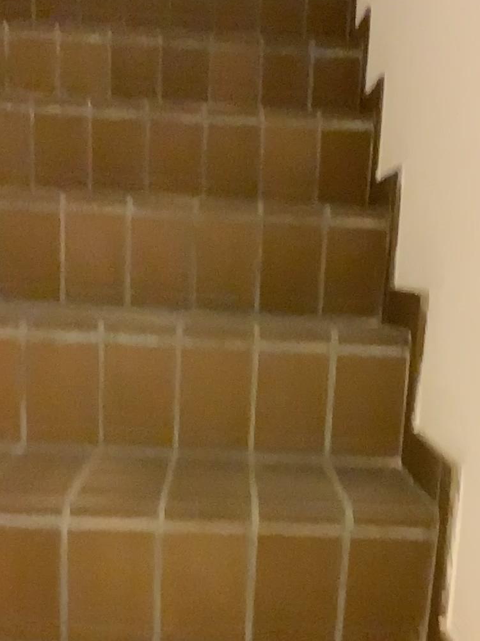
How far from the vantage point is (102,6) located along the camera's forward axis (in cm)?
235

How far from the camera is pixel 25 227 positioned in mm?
1687

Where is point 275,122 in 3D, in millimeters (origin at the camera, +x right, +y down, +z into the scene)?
(69, -380, 2005)

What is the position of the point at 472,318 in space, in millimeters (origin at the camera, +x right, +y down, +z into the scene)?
(250, -1, 1102)

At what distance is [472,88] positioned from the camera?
119 centimetres

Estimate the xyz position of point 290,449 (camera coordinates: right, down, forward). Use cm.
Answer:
(7, 18, 139)

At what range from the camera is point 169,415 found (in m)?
1.40

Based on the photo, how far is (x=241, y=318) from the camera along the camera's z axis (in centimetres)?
153

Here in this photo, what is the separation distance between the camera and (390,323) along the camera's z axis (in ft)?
4.71

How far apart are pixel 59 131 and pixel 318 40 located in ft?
2.26

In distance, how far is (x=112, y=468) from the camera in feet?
4.04

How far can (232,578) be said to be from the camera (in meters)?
1.15

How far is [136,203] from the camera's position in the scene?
5.64ft
